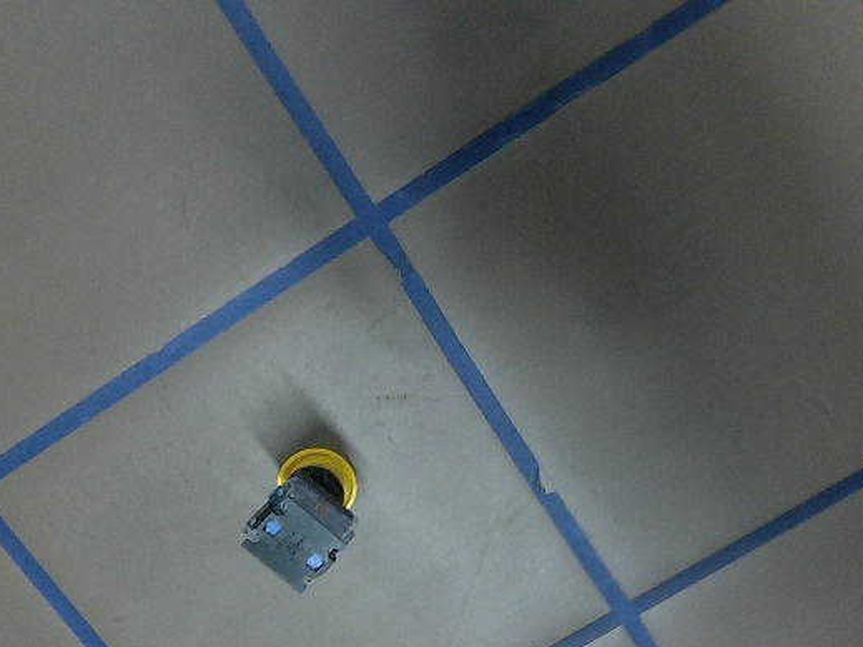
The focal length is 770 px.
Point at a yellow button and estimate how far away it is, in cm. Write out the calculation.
Position in the image: (303, 513)
Edge pixels: (275, 488), (348, 545)
Span in the image = sqrt((348 - 275)^2 + (545 - 488)^2) = 93 px
True span ≈ 3.7 cm
Depth = focal length * true span / span in the image = 770 * 3.7 / 93 = 30.6 cm
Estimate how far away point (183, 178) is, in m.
0.343
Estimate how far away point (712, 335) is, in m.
0.364
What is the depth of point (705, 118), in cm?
34.2
